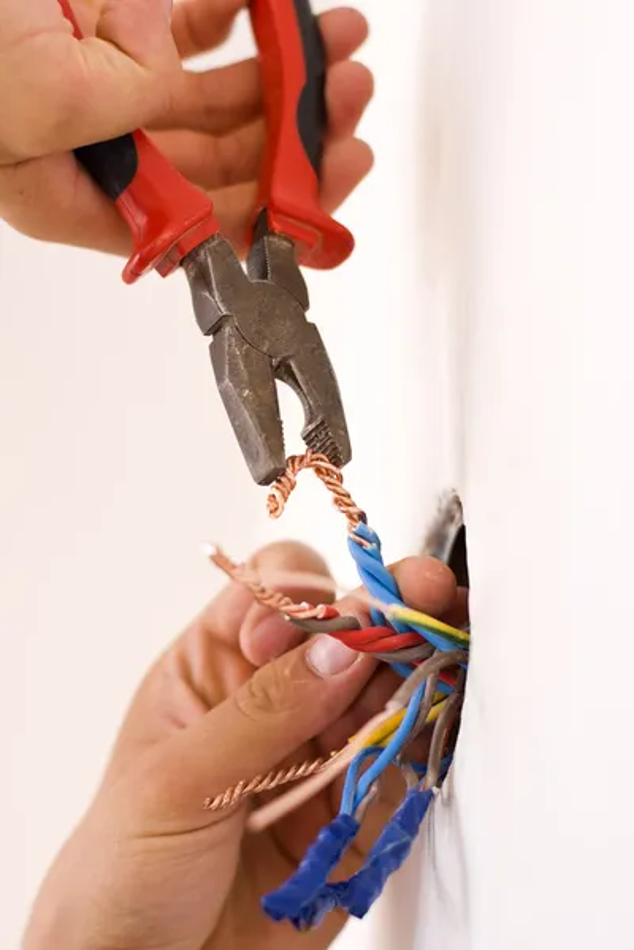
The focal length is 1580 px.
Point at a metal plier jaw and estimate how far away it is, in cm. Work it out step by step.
Pixel: (265, 350)
Edge pixels: (221, 236), (335, 464)
Apparent span = sqrt((335 - 221)^2 + (464 - 236)^2) = 255 px
Physical span ≈ 6.3 cm
Depth = focal length * physical span / apparent span = 1580 * 6.3 / 255 = 39.0 cm
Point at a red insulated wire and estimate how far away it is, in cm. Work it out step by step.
Pixel: (378, 640)
Edge pixels: (332, 635), (420, 640)
Apparent span = sqrt((420 - 332)^2 + (640 - 635)^2) = 88 px
Physical span ≈ 2.1 cm
Depth = focal length * physical span / apparent span = 1580 * 2.1 / 88 = 37.7 cm
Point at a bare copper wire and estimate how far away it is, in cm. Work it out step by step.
Pixel: (265, 782)
Edge pixels: (203, 806), (333, 756)
Apparent span = sqrt((333 - 203)^2 + (806 - 756)^2) = 139 px
Physical span ≈ 3.5 cm
Depth = focal length * physical span / apparent span = 1580 * 3.5 / 139 = 39.8 cm
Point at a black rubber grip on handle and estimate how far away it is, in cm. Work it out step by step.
Pixel: (111, 163)
Edge pixels: (92, 146), (130, 184)
Apparent span = sqrt((130 - 92)^2 + (184 - 146)^2) = 54 px
Physical span ≈ 1.4 cm
Depth = focal length * physical span / apparent span = 1580 * 1.4 / 54 = 41.0 cm
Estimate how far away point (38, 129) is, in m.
0.390
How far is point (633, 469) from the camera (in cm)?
27.7
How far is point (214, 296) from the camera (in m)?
0.391
